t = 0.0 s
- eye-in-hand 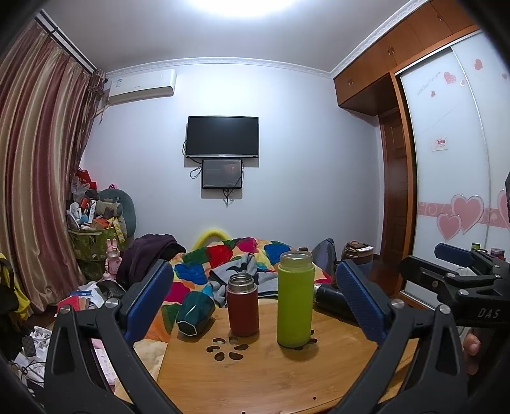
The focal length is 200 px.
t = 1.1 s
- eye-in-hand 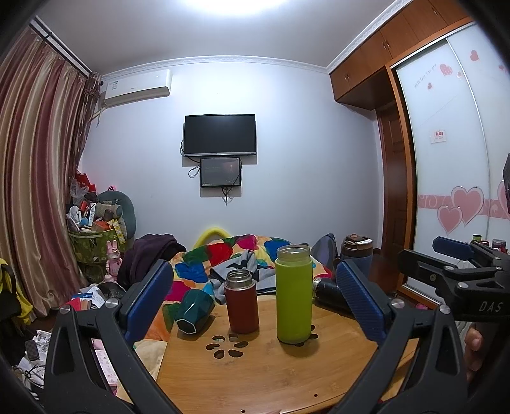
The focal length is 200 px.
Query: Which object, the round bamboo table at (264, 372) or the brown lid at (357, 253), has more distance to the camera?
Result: the brown lid
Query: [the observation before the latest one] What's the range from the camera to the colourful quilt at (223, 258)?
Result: about 3.2 feet
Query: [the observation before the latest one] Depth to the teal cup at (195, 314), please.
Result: about 1.1 feet
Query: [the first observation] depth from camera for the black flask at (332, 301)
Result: about 1.2 feet
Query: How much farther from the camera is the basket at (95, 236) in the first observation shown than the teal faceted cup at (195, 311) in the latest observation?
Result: 3.2 feet
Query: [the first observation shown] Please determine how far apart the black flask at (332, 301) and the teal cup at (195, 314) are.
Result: about 1.0 feet
